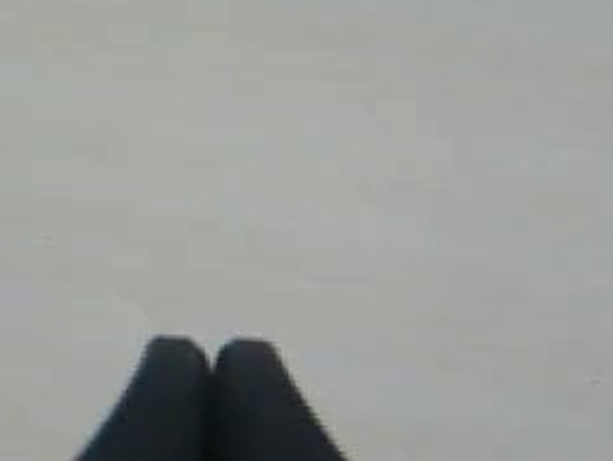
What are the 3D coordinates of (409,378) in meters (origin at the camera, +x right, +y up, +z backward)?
(0.031, -0.045, -0.372)

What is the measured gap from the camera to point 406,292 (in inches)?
15.84

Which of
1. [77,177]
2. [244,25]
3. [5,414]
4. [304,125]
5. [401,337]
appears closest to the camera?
[5,414]

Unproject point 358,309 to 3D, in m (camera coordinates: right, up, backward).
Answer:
(0.017, -0.026, -0.393)

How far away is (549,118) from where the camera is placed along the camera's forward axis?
19.60 inches

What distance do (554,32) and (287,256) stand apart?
217 mm

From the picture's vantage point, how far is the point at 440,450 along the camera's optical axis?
352 millimetres

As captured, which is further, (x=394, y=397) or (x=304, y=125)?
(x=304, y=125)

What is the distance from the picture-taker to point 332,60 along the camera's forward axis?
0.51 meters

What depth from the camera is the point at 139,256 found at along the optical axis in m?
0.40

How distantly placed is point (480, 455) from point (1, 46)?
0.27 metres

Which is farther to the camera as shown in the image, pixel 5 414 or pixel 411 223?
pixel 411 223

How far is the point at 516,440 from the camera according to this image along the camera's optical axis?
14.15 inches

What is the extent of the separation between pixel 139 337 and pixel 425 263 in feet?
0.35

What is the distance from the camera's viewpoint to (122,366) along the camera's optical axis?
0.36 meters

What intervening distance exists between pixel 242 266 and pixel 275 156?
0.07 metres

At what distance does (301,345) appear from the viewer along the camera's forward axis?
376 mm

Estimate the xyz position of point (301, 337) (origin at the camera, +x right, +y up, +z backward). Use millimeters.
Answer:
(-2, -34, -378)

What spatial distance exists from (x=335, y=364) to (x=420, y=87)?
0.17m

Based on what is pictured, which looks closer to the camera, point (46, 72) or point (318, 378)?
point (318, 378)

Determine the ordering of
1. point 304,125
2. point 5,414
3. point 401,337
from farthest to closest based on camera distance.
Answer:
1. point 304,125
2. point 401,337
3. point 5,414

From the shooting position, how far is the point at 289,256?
1.339ft

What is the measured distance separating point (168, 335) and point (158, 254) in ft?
0.13
